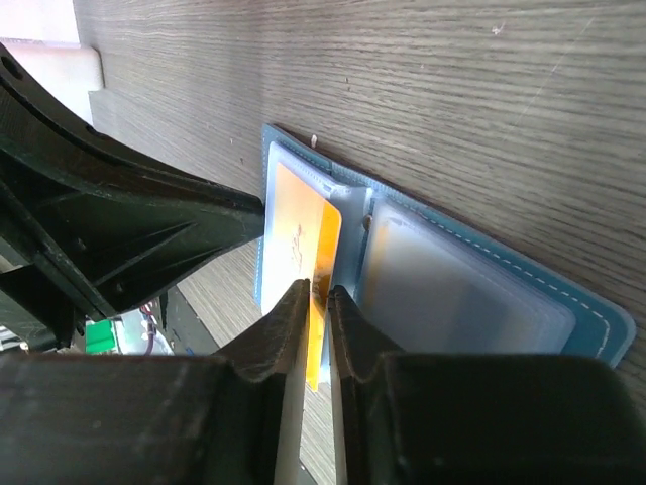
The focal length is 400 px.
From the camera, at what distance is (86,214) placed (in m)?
0.14

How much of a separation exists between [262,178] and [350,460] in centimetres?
15.8

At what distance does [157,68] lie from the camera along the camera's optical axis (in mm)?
301

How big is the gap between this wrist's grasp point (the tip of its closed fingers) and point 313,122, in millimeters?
67

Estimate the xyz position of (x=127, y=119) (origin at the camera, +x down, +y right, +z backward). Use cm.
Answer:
(-12.9, -20.8, -41.5)

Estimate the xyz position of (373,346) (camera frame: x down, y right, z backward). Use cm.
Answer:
(2.2, 1.1, -8.6)

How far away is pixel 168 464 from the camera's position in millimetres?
30

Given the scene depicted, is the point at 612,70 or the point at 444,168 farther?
the point at 444,168

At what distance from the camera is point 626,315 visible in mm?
83

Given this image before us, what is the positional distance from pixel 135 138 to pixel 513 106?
39.9 cm

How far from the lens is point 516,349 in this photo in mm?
97

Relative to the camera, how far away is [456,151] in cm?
10.9

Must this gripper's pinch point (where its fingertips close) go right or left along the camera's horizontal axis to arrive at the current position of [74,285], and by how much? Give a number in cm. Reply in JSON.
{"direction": "left", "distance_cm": 9.2}

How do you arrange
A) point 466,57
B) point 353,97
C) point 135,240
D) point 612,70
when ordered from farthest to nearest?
point 135,240 > point 353,97 > point 466,57 > point 612,70

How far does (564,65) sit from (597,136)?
0.02m

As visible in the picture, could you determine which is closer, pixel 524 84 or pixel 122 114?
pixel 524 84

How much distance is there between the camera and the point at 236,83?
20.4 cm

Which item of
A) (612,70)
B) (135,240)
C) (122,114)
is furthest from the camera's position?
(122,114)

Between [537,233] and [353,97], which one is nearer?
[537,233]

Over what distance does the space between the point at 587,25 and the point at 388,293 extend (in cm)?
8.6

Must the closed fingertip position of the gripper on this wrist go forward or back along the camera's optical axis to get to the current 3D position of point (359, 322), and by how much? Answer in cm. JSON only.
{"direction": "back", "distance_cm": 4.8}

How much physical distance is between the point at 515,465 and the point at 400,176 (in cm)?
10.6

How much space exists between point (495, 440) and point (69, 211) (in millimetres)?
155

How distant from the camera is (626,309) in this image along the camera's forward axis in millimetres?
84

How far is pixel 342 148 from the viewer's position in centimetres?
14.8

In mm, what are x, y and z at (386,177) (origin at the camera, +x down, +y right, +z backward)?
(-22, 21, -133)

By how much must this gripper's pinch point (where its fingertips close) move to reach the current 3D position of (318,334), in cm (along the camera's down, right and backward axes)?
(1.8, 0.0, -0.4)
